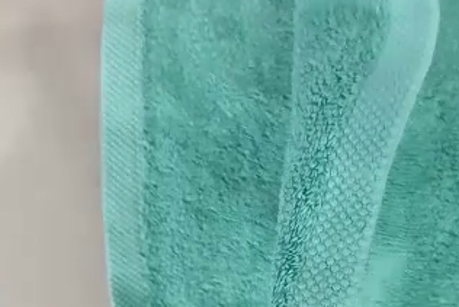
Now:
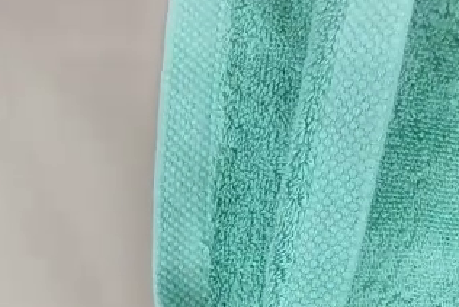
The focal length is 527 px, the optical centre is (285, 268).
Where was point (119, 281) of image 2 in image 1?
[82, 289]
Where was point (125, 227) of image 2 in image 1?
[82, 250]
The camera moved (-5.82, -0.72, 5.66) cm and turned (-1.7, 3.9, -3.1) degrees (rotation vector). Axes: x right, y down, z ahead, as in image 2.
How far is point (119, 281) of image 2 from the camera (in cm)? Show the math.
Match in image 1: (82, 289)
Lens distortion: too large to triangulate
Depth ~ 18.8 cm
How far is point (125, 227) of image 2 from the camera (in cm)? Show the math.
Match in image 1: (82, 250)
Lens distortion: too large to triangulate
Depth ~ 18.1 cm
